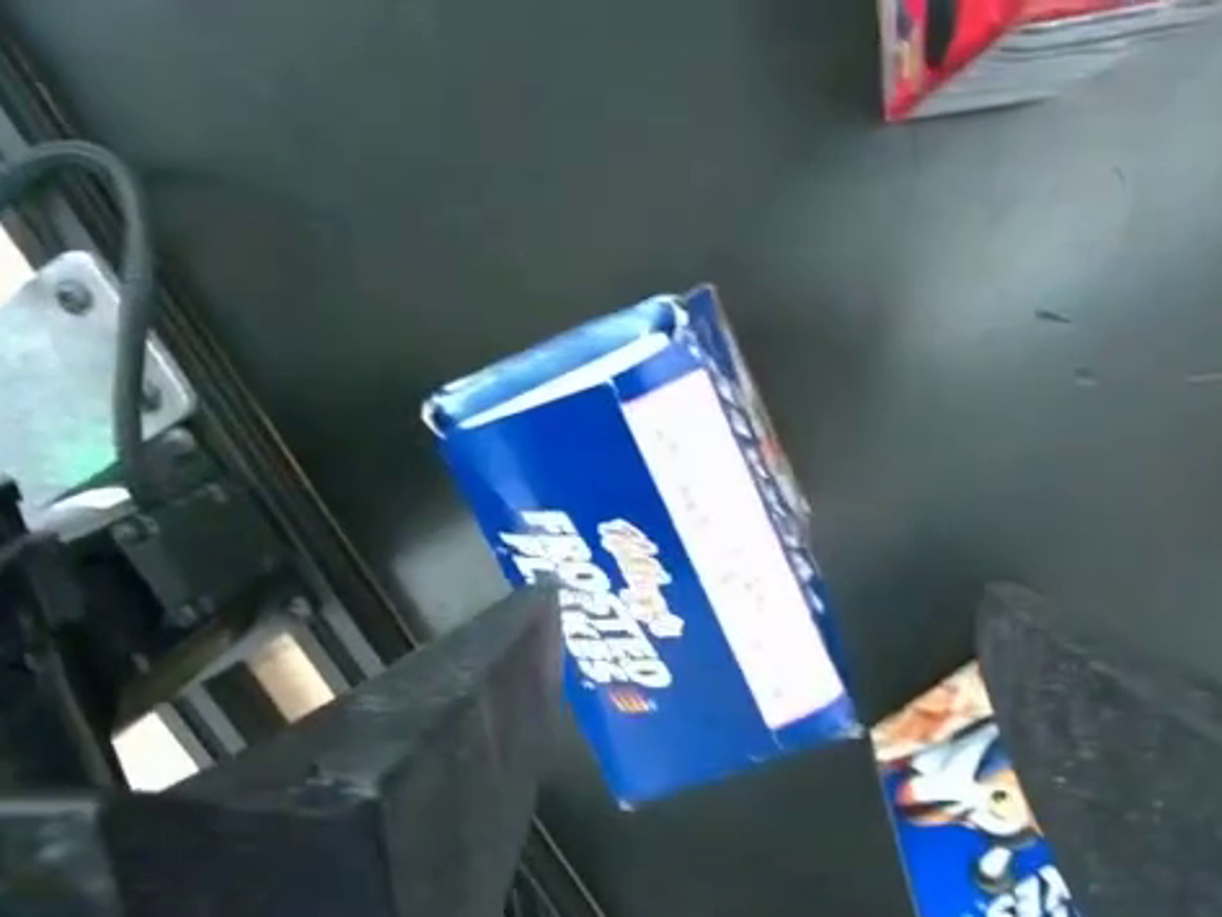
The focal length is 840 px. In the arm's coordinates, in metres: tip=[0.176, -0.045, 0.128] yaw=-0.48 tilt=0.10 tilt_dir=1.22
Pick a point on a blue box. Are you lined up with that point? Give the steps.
Blue box: at (636, 582)
Spot straight below the gripper: (767, 574)
Error right in the image ≈ -0.020 m
Error up in the image ≈ -0.001 m
Image right, in the arm's axes = (cos(yaw), sin(yaw)) = (cos(-0.48), sin(-0.48)) = (0.887, -0.462)
Image up, in the arm's axes = (-sin(yaw), cos(yaw)) = (0.462, 0.887)
Move = error right · image right + error up · image up = -0.020 · (0.887, -0.462) + (-0.001) · (0.462, 0.887) = (-0.018, 0.008) m
Goal = tip + move = (0.176, -0.045) + (-0.018, 0.008) = (0.158, -0.037) m
Length of the move = √((-0.018)² + 0.008²) = 0.01970 m
Lined up (within 0.02 m)? 0.01970 < 0.02, so yes
